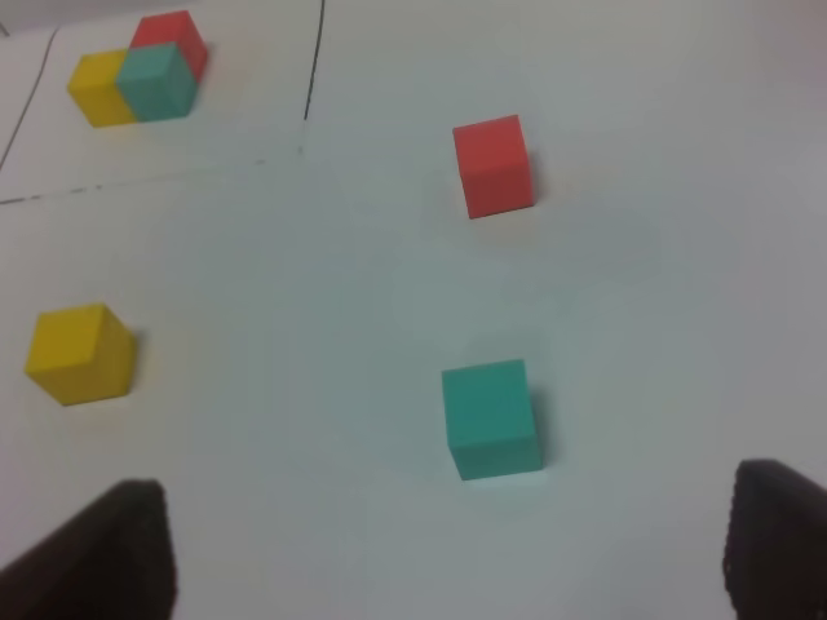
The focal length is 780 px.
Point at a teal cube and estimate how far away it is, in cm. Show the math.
Position in the image: (489, 416)
Endpoints: (482, 366), (499, 474)
Size in the image = sqrt((499 - 482)^2 + (474 - 366)^2) = 109 px
Actual size: about 5.1 cm
Distance = focal length * actual size / size in the image = 780 * 5.1 / 109 = 36.5 cm
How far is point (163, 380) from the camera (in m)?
0.440
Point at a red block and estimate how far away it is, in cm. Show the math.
Position in the image: (492, 155)
Endpoints: (484, 121), (504, 211)
Size in the image = sqrt((504 - 484)^2 + (211 - 121)^2) = 92 px
Actual size: about 5.5 cm
Distance = focal length * actual size / size in the image = 780 * 5.5 / 92 = 46.6 cm
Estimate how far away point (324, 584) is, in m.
0.350
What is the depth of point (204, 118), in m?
0.590
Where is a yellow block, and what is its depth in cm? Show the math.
Position in the image: (93, 89)
Endpoints: (95, 55), (104, 125)
Size in the image = sqrt((104 - 95)^2 + (125 - 55)^2) = 71 px
Actual size: about 5.2 cm
Distance = focal length * actual size / size in the image = 780 * 5.2 / 71 = 57.1 cm
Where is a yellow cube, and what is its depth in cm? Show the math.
Position in the image: (82, 355)
Endpoints: (72, 308), (88, 401)
Size in the image = sqrt((88 - 72)^2 + (401 - 308)^2) = 94 px
Actual size: about 5.2 cm
Distance = focal length * actual size / size in the image = 780 * 5.2 / 94 = 43.1 cm
